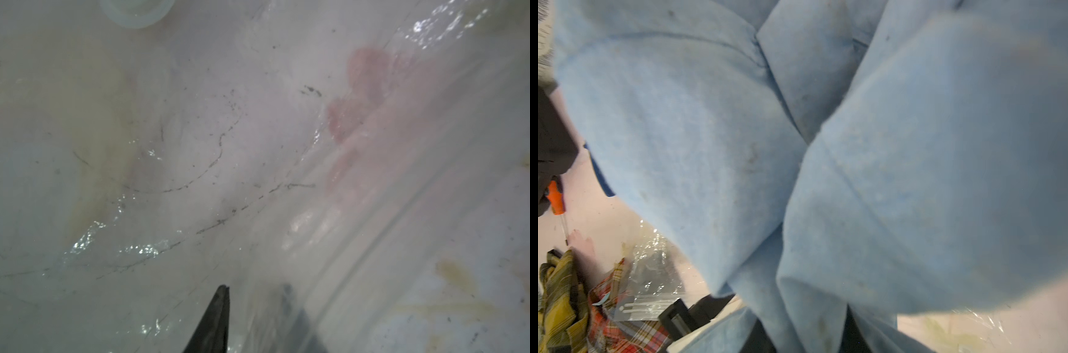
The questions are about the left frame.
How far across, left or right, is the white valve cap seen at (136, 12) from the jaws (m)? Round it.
left 0.08 m
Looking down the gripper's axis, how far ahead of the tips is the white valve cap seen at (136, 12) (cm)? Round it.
about 11 cm
